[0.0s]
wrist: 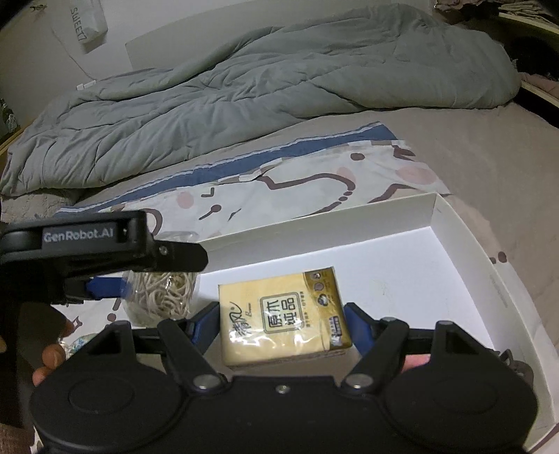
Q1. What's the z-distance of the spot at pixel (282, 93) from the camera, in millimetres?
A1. ~559 mm

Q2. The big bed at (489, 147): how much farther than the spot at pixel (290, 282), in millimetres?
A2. ~274 mm

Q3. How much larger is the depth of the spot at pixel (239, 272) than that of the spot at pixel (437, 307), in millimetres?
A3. ~81 mm

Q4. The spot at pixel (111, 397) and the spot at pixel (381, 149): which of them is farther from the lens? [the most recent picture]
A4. the spot at pixel (381, 149)

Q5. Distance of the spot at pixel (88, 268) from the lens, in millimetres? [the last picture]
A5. ~97 mm

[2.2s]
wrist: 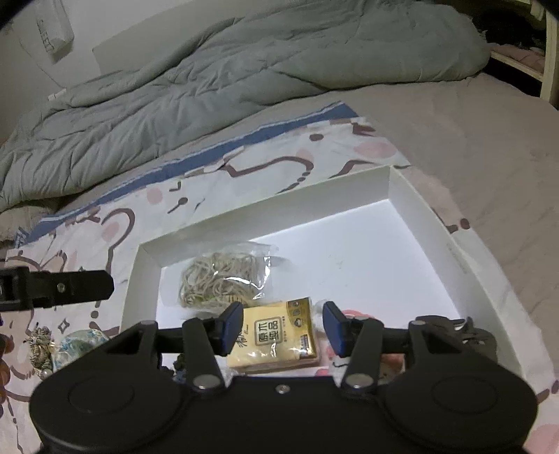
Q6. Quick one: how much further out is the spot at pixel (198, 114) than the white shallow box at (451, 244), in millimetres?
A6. ~361 mm

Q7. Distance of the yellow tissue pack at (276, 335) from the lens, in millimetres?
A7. ~197 mm

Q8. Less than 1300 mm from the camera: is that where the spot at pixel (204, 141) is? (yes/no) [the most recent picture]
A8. yes

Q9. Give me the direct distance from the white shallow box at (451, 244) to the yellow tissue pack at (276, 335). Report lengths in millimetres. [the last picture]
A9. ~167 mm

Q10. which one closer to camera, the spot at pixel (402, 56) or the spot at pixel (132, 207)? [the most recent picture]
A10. the spot at pixel (132, 207)

